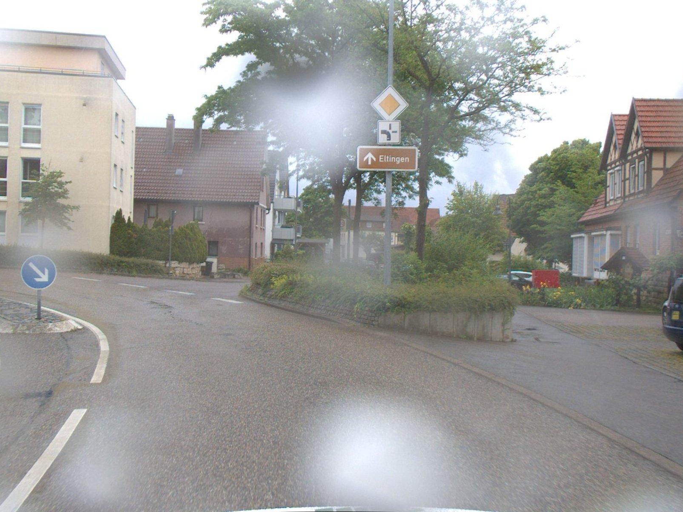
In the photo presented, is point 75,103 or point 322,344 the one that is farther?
point 75,103

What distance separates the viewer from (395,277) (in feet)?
55.1

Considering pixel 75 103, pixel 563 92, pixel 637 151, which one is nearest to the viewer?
pixel 563 92

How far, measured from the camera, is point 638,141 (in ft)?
106

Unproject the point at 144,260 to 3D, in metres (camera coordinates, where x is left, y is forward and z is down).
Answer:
(9.77, 34.02, 0.19)

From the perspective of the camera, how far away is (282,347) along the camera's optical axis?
10754 millimetres

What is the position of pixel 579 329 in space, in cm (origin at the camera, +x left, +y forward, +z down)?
(-670, 1946, 197)

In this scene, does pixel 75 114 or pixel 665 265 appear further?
pixel 75 114

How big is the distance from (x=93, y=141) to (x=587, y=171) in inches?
1284

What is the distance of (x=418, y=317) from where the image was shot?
1346 centimetres

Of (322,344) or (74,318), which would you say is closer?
(322,344)

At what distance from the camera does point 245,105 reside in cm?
2375

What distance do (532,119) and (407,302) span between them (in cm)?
754

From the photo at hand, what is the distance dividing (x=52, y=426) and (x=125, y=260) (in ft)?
91.5

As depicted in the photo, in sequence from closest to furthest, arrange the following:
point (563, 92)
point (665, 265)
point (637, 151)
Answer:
point (563, 92)
point (665, 265)
point (637, 151)

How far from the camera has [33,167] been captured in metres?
40.6

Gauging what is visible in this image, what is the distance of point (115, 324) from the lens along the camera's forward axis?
1295 cm

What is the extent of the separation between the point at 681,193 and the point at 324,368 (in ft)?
73.6

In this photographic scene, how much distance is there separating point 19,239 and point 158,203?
14.1 m

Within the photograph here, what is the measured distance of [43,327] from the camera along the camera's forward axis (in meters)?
12.1

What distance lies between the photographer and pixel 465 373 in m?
8.61

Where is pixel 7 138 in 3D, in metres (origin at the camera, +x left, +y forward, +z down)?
(17.97, 36.83, -6.03)

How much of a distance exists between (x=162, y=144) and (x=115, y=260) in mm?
22083
